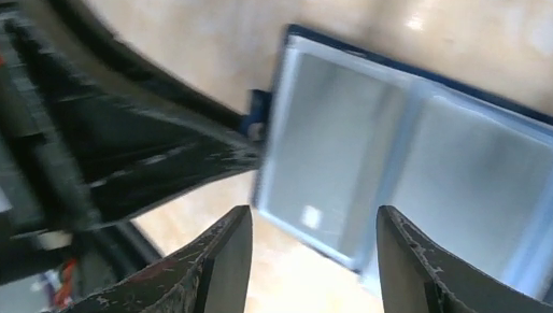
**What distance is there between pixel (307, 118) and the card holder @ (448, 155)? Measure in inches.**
Around 2.7 inches

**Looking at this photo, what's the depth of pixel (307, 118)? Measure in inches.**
Around 8.7 inches

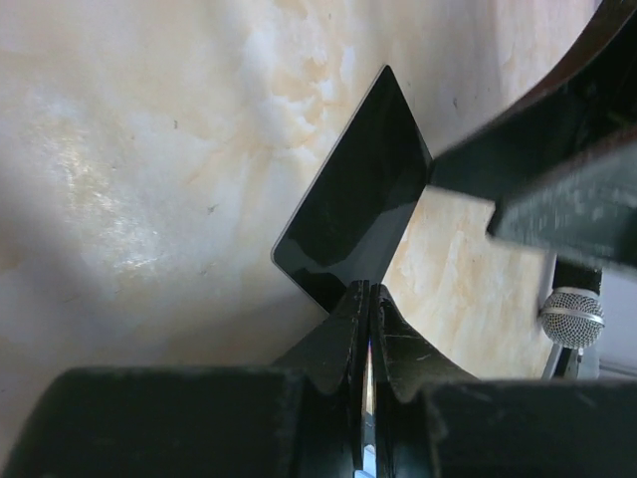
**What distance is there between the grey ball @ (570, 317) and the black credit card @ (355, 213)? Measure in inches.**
Around 11.1 inches

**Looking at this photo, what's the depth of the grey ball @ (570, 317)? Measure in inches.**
Around 13.2 inches

